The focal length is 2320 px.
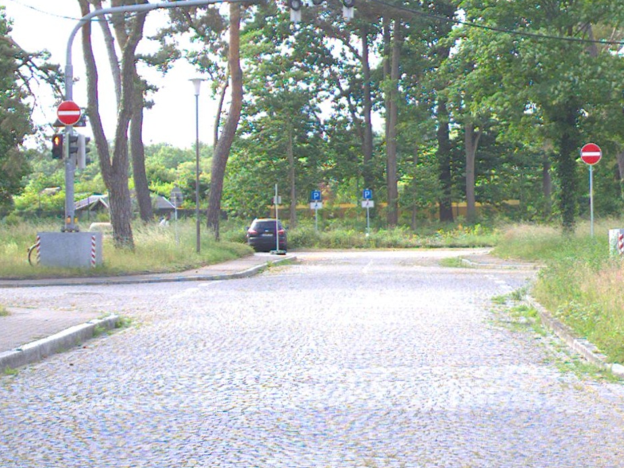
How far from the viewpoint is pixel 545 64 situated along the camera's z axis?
66.6 meters

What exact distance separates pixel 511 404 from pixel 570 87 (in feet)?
163

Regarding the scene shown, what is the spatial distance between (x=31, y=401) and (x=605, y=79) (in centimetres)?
4960

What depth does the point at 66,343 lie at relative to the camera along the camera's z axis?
2656 cm

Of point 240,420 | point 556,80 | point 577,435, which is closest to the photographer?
point 577,435

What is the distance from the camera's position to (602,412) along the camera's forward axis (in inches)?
671

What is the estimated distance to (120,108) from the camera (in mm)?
63971

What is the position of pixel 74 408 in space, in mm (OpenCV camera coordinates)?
(-1839, 1336, 17984)

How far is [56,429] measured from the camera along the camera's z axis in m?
16.2

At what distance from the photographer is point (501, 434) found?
15350 mm

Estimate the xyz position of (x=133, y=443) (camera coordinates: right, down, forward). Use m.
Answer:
(-1.15, 1.34, 14.99)

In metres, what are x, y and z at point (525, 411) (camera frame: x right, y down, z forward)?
(1.57, 1.29, 16.99)

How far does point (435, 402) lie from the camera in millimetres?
17600

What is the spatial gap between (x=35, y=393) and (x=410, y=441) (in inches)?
241

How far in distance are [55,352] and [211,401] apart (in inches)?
309

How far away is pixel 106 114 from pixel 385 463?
4406 centimetres

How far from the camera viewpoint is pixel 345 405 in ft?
57.1

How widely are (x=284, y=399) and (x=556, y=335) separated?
1099cm

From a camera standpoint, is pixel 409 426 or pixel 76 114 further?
pixel 76 114

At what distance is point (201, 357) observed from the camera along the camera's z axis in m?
24.1

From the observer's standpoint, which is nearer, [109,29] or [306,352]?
[306,352]

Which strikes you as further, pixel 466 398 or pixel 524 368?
pixel 524 368

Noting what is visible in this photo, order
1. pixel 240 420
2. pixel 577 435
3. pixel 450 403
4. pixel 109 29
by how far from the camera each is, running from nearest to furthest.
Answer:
1. pixel 577 435
2. pixel 240 420
3. pixel 450 403
4. pixel 109 29
